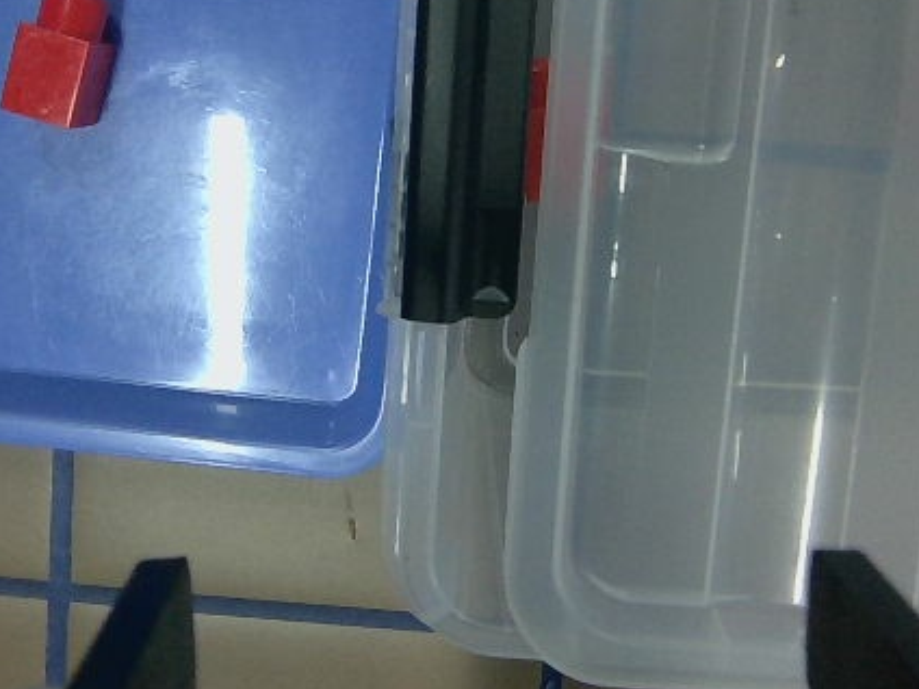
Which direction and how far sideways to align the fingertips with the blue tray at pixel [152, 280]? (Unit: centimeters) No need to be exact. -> 13 cm to the left.
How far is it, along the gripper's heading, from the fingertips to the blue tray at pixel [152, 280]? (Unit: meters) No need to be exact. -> About 0.30 m.
